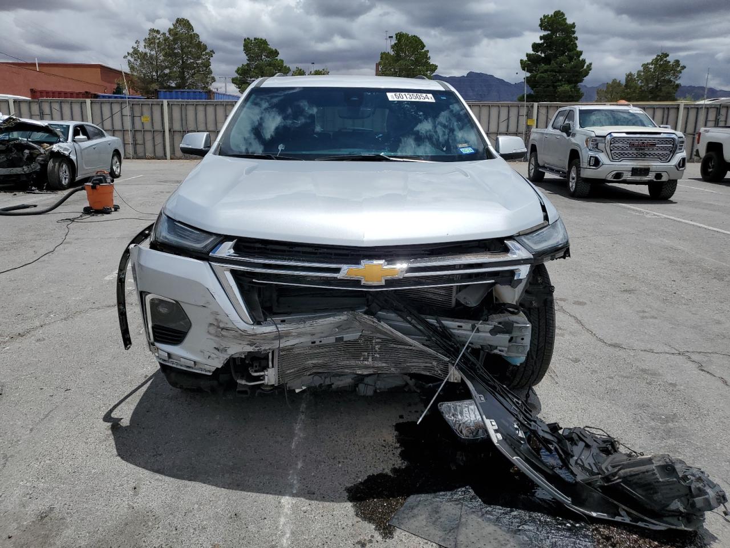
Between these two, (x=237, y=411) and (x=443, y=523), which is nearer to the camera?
(x=443, y=523)

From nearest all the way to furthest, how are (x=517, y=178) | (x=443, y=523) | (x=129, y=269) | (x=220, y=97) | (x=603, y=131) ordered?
(x=443, y=523) → (x=517, y=178) → (x=129, y=269) → (x=603, y=131) → (x=220, y=97)

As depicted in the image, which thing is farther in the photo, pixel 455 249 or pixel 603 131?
pixel 603 131

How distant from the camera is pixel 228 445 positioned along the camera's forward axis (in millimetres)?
2885

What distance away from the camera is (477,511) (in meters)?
2.39

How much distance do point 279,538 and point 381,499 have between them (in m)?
0.47

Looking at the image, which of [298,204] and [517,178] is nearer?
[298,204]

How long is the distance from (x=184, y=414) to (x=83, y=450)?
53 cm

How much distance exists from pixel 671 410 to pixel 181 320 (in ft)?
8.79

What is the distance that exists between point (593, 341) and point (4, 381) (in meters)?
3.99

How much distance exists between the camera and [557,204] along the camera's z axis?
11125mm

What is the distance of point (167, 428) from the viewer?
3061 millimetres

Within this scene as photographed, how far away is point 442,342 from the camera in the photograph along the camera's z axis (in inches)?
105

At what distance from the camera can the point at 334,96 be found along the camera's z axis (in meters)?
4.12

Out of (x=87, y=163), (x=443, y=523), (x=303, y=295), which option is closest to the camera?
(x=443, y=523)

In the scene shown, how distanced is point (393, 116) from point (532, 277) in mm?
1657

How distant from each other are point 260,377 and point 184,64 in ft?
188

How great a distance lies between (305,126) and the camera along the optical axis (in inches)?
153

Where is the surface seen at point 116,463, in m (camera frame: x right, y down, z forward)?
(-1.17, 0.89, 2.74)

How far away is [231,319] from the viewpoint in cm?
249

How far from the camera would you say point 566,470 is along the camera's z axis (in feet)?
8.05

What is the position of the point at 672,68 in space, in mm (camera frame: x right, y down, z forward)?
(27878, -18628, 52906)

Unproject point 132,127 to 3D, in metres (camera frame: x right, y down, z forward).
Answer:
(-10.14, -6.36, 25.41)
